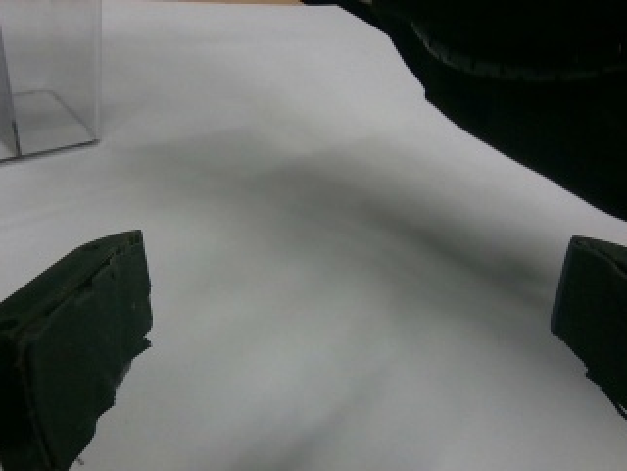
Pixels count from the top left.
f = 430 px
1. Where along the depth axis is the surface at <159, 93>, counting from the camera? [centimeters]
29.1
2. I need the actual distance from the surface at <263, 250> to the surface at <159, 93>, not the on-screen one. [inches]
6.0
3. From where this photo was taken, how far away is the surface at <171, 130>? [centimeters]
26.3
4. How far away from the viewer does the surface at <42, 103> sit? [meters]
0.195
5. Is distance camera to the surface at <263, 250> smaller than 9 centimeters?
No.
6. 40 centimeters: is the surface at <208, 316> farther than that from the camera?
No.
